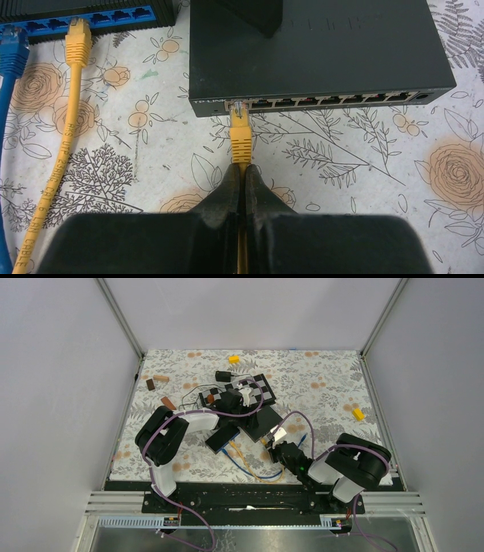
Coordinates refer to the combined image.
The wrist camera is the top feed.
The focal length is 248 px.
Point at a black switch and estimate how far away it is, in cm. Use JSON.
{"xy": [319, 57], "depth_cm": 15.1}
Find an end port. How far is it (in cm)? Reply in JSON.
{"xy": [237, 106], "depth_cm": 14.6}
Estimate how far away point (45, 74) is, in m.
0.175
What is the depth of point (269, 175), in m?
0.153
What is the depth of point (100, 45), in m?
0.183
